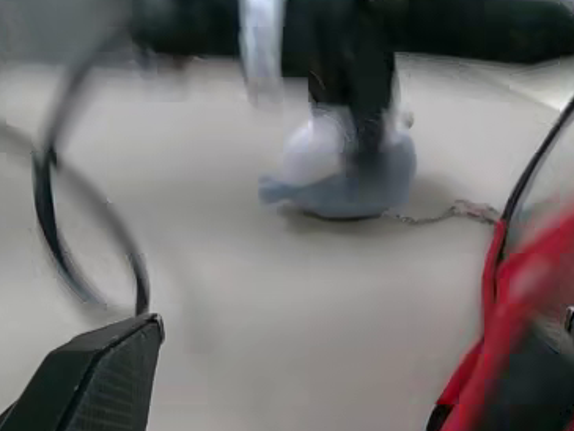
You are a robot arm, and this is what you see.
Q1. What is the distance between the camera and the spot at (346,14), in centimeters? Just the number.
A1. 20.8

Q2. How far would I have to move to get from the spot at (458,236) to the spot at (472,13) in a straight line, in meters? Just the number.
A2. 0.172

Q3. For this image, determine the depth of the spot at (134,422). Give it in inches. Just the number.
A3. 3.5

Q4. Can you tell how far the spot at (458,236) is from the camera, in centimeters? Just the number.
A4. 35.9

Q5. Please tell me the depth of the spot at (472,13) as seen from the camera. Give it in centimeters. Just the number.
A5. 21.2

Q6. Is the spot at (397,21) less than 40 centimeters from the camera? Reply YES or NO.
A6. YES.

